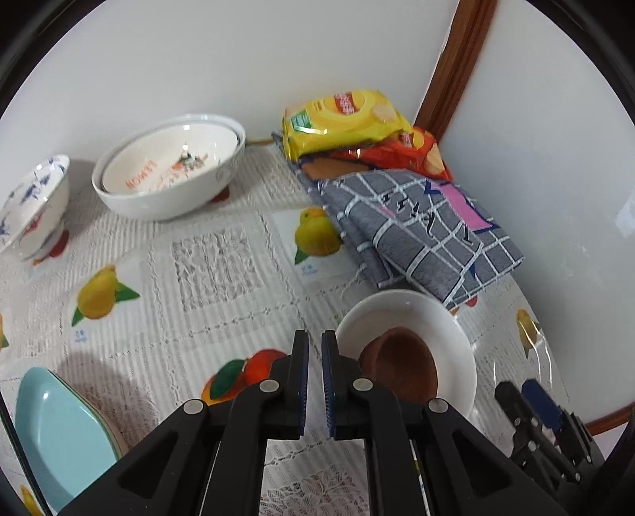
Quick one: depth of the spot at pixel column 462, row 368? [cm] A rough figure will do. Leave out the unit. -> 16
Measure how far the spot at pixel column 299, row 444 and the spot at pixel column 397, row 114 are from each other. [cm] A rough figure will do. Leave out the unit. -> 39
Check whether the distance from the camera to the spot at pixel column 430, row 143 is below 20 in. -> yes
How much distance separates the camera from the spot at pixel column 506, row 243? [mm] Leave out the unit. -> 272
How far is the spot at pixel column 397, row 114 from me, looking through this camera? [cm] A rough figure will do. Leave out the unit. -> 27
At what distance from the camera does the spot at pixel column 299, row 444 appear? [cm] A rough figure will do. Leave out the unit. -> 15
